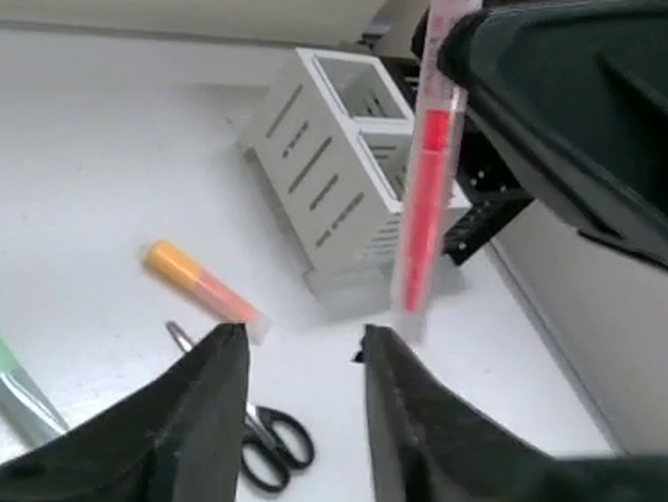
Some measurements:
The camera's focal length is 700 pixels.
Prompt: If the hand sits mid-frame, which side of it, left or right, has more room to spare because of the yellow highlighter located at column 167, row 259?
Response: Right.

Prompt: Suppose the yellow highlighter located at column 167, row 259 gets bumped rightward in the photo. Does that move it toward the centre?
Response: Yes.

